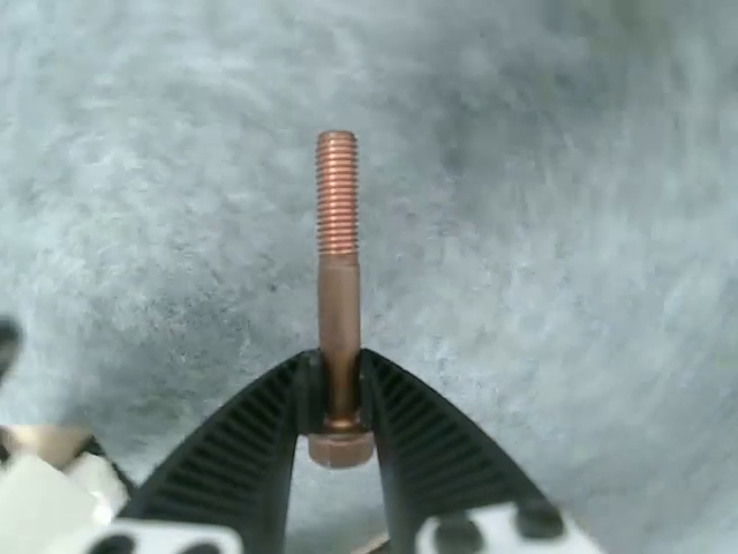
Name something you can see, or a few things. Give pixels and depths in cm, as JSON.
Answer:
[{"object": "copper bolt", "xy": [336, 266], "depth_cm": 12.2}]

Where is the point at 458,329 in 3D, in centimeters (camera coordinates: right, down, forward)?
(4.0, 2.3, 22.7)

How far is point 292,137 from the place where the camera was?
7.49 inches

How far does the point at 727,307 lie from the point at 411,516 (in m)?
0.21

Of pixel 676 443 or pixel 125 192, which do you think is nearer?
pixel 125 192

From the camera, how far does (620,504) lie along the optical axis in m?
0.27

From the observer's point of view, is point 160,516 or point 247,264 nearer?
point 160,516

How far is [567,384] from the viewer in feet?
0.79

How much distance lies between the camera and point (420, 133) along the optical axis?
0.633ft

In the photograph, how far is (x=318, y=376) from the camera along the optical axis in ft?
0.40

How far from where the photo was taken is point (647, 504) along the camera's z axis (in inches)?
10.85

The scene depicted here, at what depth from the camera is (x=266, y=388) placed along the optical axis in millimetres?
115

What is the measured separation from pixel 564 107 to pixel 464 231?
2.27 inches

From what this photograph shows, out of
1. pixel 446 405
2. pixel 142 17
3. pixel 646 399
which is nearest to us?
pixel 446 405

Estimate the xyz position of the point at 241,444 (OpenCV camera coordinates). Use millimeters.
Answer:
(-23, 31, 97)

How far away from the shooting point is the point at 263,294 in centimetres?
21.4

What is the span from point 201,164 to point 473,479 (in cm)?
15.1

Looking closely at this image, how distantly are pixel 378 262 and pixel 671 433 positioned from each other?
6.84 inches
